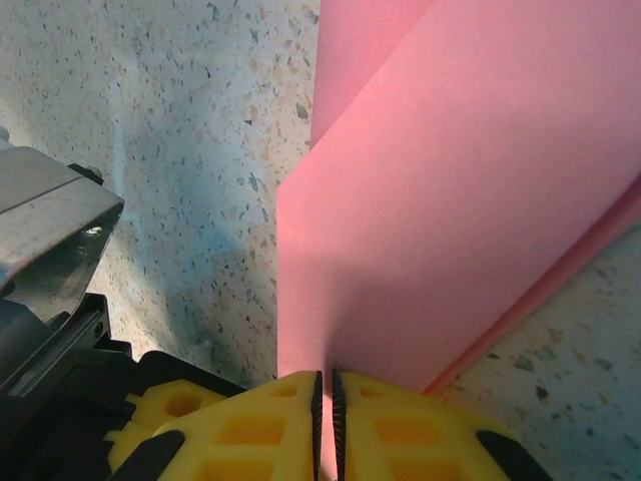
Please estimate how far the surface at (266, 226) lies from the surface at (79, 256). [cm]
Approximately 4.6 centimeters.
Please estimate how far the surface at (441, 358) lies from the surface at (303, 47). [cm]
Approximately 7.1 centimeters.
Please estimate how far the surface at (387, 21) lies from the surface at (431, 108). [cm]
Approximately 2.0 centimeters.
Find the distance between the surface at (266, 226) and the camera. [cm]
Estimated at 10.9 centimeters.
How far is the surface at (339, 112) from me, looking through this camera (cm)?
8.2 centimeters.
What's the z-distance of the surface at (303, 47) from the camera (cm)?
8.5 centimeters, roughly.
